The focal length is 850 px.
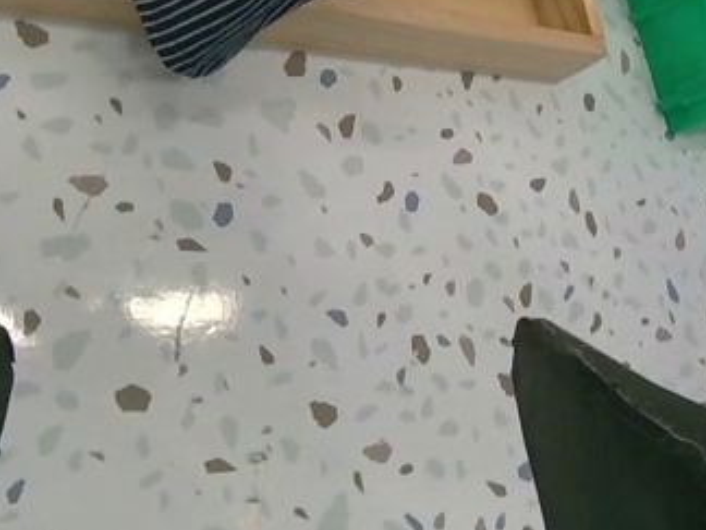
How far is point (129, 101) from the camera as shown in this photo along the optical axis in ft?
1.539

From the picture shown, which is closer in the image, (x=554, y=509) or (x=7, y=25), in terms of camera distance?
(x=554, y=509)

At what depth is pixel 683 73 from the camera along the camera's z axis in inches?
30.10

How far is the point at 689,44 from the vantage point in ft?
2.472

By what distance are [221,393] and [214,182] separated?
0.120 m

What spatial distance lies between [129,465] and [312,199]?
194 mm

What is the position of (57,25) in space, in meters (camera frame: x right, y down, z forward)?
(-0.164, -0.132, 0.453)

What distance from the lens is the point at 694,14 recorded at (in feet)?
2.443

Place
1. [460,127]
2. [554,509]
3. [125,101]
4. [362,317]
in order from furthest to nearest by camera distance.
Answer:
1. [460,127]
2. [362,317]
3. [125,101]
4. [554,509]

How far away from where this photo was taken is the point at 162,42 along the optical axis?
43.0 centimetres

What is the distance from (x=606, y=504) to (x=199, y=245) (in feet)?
1.271

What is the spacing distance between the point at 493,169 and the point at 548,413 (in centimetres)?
51.7

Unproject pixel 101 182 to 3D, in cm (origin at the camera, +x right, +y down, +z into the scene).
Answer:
(-13.6, -4.4, 44.9)

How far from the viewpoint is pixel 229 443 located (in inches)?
18.12

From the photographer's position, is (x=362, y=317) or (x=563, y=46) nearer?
(x=362, y=317)

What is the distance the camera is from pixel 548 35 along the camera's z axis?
62.3cm

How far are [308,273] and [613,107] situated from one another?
1.217 ft

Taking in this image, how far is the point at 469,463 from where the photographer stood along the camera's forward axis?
0.555 meters

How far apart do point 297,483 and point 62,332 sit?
0.506ft

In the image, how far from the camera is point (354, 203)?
547mm

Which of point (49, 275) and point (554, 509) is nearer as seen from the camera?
point (554, 509)

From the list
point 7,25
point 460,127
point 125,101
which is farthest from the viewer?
point 460,127

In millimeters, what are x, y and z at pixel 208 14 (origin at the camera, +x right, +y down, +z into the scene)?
(-73, -125, 414)
